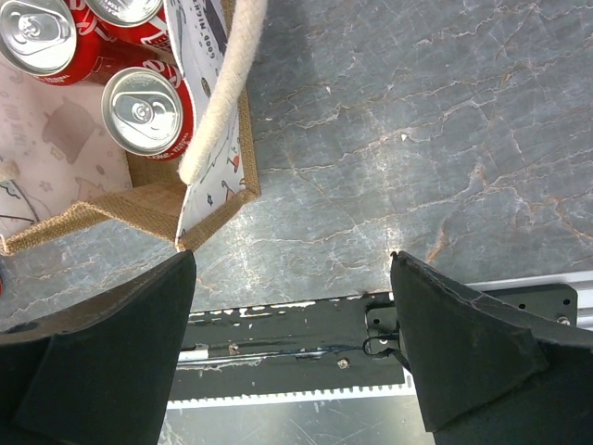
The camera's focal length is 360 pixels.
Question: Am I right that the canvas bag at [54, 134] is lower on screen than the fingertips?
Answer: No.

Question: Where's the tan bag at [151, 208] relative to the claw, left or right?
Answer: Left.

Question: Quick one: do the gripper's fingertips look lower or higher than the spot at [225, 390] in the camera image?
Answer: Higher.

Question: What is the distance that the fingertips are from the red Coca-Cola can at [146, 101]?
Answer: 0.150 m.

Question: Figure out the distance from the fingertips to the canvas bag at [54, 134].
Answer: 0.245 m.

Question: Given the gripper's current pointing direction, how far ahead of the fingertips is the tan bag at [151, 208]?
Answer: 0.073 m.

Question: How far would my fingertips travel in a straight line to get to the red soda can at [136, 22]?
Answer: 0.174 m.

